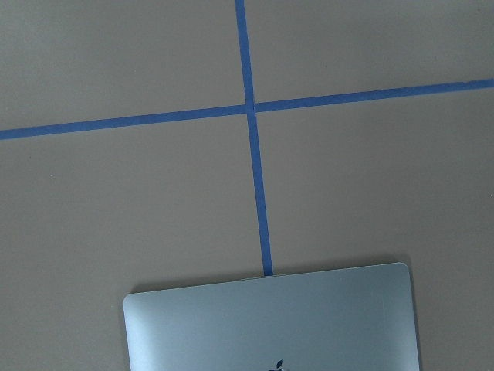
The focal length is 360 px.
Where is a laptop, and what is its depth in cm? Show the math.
Pixel: (338, 320)
Edge pixels: (128, 344), (413, 316)
Size in pixels = √((413 − 128)² + (344 − 316)²) = 286 px
True size ≈ 30.2 cm
Distance from the camera = focal length × true size / size in pixels = 360 × 30.2 / 286 = 38.0 cm
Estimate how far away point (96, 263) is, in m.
0.386
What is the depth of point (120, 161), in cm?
38.6
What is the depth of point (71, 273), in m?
0.386
